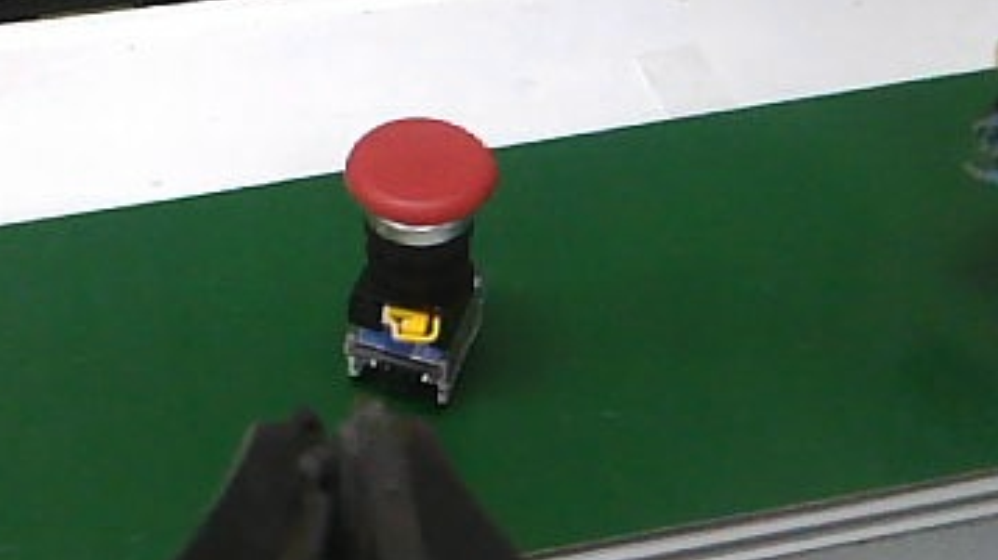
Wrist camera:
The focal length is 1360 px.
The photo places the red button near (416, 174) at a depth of 13.3 inches.
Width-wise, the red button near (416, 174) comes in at 1.5 inches.
